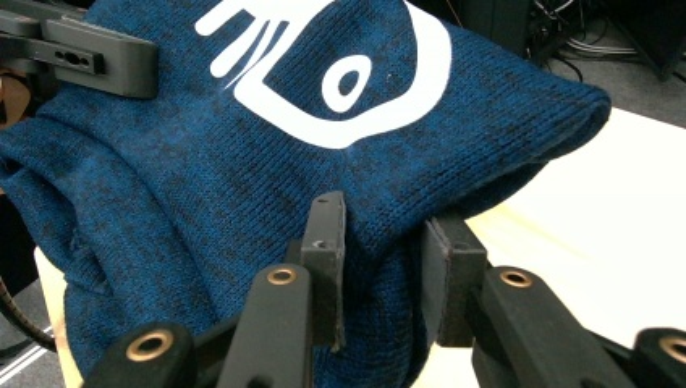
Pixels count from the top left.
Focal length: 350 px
So how far is point (429, 364) from point (361, 240)? (in cm) Round it. Say it as you would aloud.
twenty-three centimetres
Depth-wise, which is further back, point (625, 101) or point (414, 97)?
point (625, 101)
Quick one: point (429, 364) nearer the lens than point (296, 128)? Write 1 for yes and 0 for no.
0
which one closer to camera, point (361, 240) or point (652, 198)?
point (361, 240)
Quick one: depth of point (410, 361)? (in cm) Round it. Say it as you would aloud.
nine centimetres
Tell me the distance between point (410, 361) and point (625, 101). (in cm) Round it. Say it as you would aloud.
one hundred sixty-two centimetres
